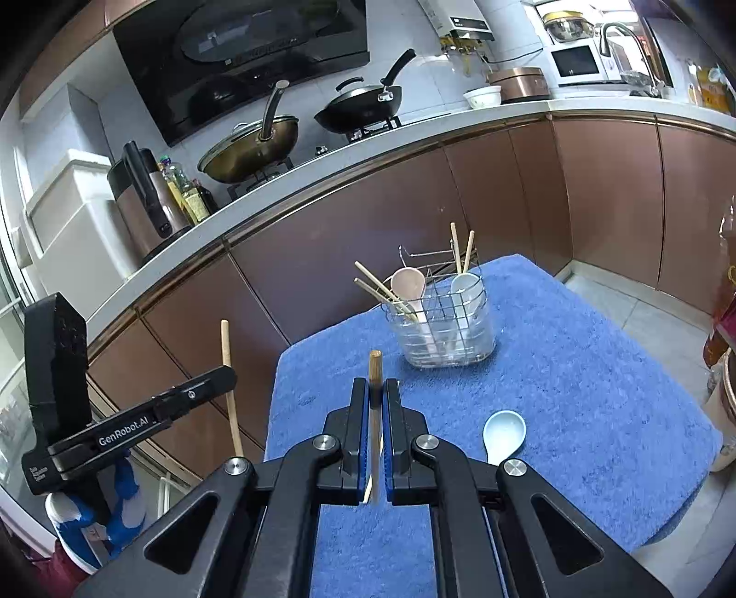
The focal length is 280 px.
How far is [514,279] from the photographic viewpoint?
20.42 inches

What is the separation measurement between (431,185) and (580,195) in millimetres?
721

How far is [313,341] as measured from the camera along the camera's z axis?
61.9cm

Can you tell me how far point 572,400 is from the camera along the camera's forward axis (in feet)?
0.911

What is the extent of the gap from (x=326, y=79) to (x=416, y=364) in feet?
3.892

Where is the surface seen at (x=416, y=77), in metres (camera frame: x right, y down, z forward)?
(0.205, -1.148, 1.016)

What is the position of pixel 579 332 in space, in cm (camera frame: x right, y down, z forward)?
(31.1, 3.0, 34.8)

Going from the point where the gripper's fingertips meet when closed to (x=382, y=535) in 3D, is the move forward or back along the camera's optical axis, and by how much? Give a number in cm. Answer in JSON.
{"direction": "forward", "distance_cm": 11.2}

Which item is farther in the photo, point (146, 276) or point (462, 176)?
point (462, 176)

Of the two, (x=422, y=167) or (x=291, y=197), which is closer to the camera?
(x=291, y=197)

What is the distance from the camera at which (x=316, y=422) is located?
1.382ft

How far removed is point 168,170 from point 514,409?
99.5 cm

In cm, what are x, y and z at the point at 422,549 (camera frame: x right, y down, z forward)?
(4.8, 24.3, 21.3)

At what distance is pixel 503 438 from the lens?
10.74 inches

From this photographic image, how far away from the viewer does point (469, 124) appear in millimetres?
616

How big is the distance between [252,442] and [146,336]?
414 mm

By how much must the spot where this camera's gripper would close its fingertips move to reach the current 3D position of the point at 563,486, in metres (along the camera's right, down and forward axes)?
(0.193, 0.142, 0.073)

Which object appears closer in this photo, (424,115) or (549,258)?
(549,258)

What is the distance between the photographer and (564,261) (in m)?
1.032

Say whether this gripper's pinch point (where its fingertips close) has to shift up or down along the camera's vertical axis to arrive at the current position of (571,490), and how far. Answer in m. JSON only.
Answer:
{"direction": "down", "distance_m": 0.145}

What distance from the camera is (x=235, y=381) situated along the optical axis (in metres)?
0.187

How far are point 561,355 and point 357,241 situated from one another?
1.554 ft

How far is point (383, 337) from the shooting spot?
0.534 metres

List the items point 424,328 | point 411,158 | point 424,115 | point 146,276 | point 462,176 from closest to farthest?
point 424,328 → point 146,276 → point 411,158 → point 462,176 → point 424,115

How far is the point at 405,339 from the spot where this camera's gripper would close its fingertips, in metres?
0.281

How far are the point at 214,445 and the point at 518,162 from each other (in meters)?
1.258

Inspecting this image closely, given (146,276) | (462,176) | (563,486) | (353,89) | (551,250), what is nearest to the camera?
(563,486)
